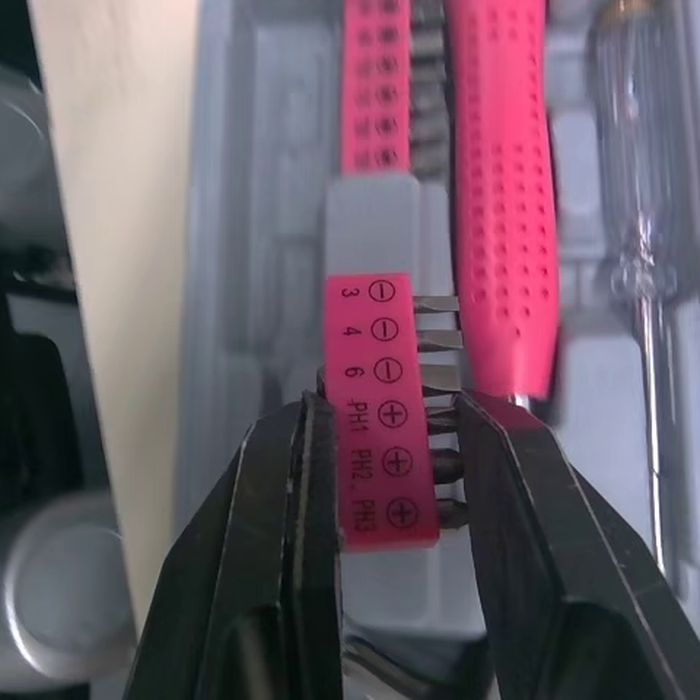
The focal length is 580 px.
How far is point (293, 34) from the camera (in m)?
0.15
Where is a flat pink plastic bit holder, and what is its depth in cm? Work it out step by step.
Pixel: (372, 334)
Opposite edges: (361, 275), (393, 549)
Size in pixels = sqrt((393 - 361)**2 + (549 - 275)**2) = 276 px
True size ~ 4.7 cm
Distance = focal length * true size / size in pixels = 580 * 4.7 / 276 = 9.9 cm
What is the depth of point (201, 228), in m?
0.15
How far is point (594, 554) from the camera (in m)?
0.06
